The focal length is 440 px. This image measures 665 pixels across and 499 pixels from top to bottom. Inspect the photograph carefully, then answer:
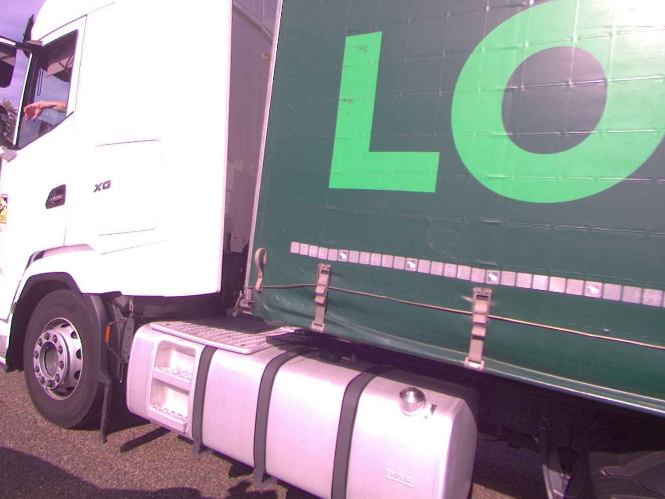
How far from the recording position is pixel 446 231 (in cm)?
186

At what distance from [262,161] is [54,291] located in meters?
2.06

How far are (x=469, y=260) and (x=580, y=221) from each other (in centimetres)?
40

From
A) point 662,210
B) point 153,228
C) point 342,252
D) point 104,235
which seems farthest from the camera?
point 104,235

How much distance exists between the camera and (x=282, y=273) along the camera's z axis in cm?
214

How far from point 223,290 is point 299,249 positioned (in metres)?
0.53

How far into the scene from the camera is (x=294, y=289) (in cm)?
208

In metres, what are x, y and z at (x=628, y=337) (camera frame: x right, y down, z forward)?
(0.98, 0.28, 1.50)

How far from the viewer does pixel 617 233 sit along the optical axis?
1554 mm

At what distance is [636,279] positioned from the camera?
5.05ft

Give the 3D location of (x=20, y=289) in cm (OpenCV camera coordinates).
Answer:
(-252, 31, 338)

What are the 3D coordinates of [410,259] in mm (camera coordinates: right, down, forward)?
(334, 39, 1899)

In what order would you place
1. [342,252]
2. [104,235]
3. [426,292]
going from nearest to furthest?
[426,292] → [342,252] → [104,235]

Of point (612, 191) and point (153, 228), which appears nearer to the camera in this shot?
point (612, 191)

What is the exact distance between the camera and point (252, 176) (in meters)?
3.12

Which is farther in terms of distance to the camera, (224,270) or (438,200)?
(224,270)

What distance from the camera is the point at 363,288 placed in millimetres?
1960

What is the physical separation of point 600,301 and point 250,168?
7.41ft

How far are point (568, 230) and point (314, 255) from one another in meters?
1.01

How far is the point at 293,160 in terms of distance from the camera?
216 cm

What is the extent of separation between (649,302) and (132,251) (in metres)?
2.63

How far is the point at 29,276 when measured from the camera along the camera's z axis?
3.42 metres

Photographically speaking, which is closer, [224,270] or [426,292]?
[426,292]
